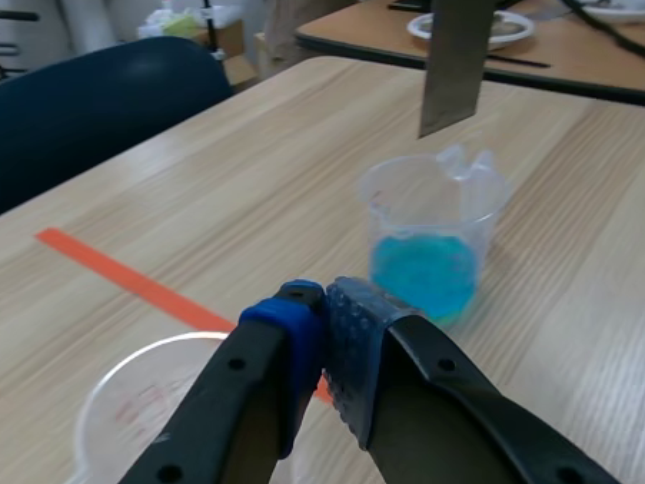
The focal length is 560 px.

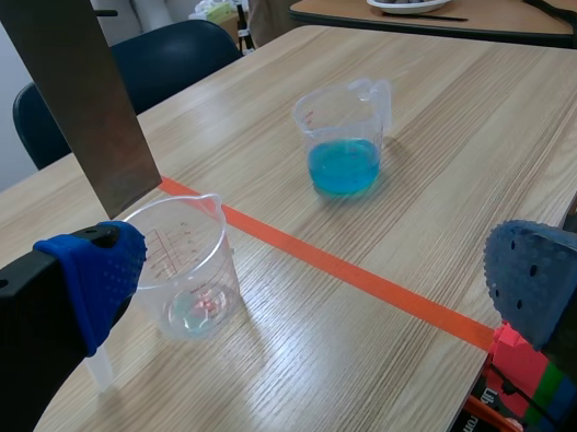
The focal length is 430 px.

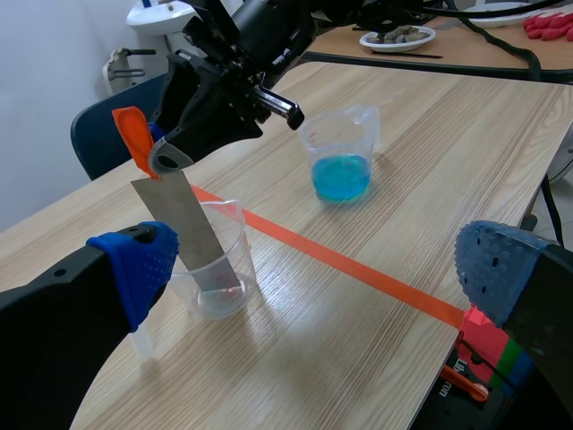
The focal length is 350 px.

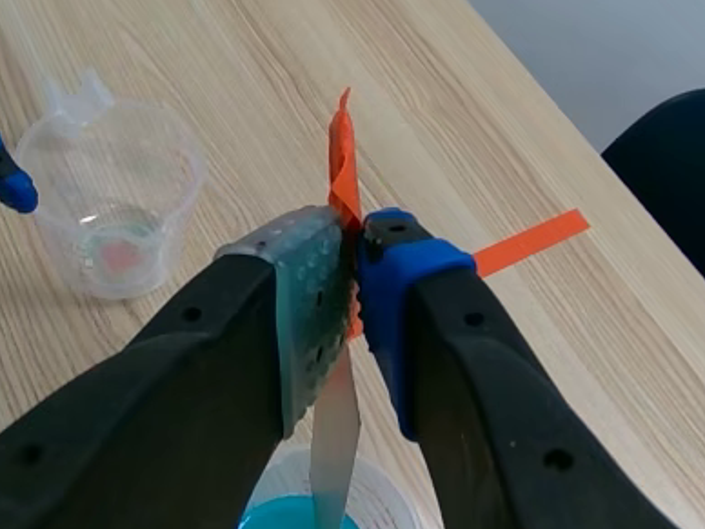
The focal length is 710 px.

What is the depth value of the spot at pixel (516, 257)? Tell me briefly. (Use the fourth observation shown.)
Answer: 52.2 cm or so.
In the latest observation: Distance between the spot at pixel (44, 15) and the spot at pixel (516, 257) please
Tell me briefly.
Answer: My estimate is 39.6 cm.
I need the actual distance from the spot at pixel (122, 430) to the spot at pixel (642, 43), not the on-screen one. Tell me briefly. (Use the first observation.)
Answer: Roughly 87.2 cm in a straight line.
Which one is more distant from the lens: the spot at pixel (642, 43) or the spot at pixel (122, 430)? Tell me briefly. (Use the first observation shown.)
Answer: I think the spot at pixel (642, 43).
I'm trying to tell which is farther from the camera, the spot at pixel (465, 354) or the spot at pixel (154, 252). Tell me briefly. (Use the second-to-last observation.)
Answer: That's the spot at pixel (465, 354).
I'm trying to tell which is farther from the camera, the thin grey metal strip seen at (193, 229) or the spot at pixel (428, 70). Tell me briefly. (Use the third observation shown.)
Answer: The spot at pixel (428, 70) is more distant.
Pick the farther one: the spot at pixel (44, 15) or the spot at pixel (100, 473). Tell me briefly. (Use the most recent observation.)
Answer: I think the spot at pixel (44, 15).
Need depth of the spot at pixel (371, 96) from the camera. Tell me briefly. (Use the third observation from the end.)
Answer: It's roughly 44.9 cm from the lens.
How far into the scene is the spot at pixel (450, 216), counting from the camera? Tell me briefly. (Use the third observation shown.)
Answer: Estimated at 39.9 cm.
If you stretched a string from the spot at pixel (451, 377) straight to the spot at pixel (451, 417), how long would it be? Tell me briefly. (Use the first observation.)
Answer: About 0.6 cm apart.
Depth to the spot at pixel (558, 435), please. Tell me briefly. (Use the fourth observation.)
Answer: Approximately 6.8 cm.
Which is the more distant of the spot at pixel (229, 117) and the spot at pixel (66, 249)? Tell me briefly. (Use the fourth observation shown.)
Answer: The spot at pixel (229, 117) is the farther one.
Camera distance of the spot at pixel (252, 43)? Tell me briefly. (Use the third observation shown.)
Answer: About 23.2 cm from the camera.
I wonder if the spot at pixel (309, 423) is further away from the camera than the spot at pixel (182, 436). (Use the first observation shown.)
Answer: Yes
